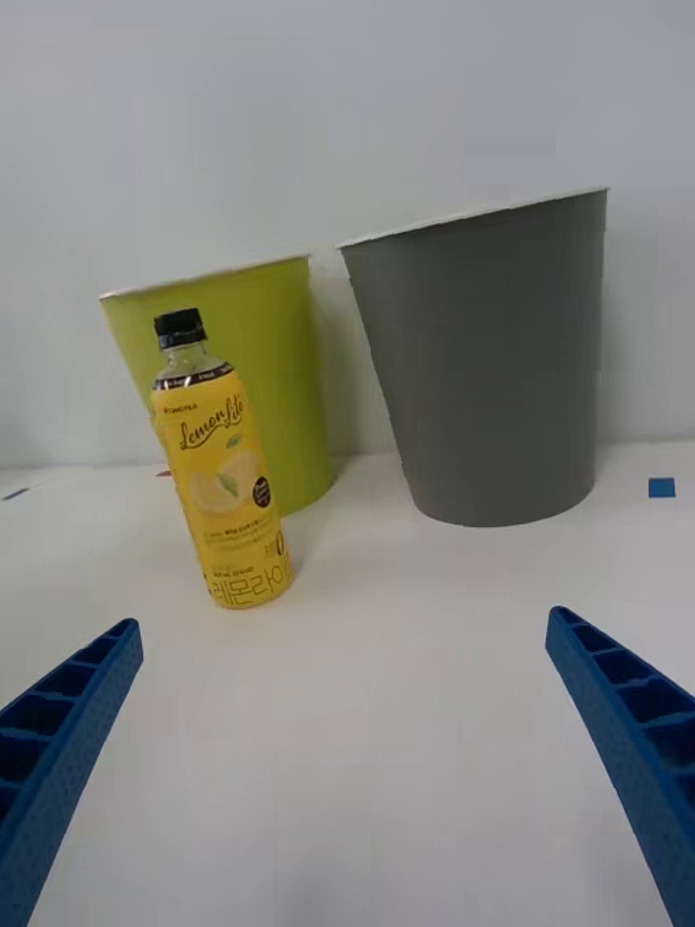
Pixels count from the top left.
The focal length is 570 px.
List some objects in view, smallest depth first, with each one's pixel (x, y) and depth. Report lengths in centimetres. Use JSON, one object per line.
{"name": "yellow lemon drink bottle", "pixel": [201, 412], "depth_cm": 35.3}
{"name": "gray bin", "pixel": [484, 329], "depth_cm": 38.6}
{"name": "yellow-green bin", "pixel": [257, 317], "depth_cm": 47.9}

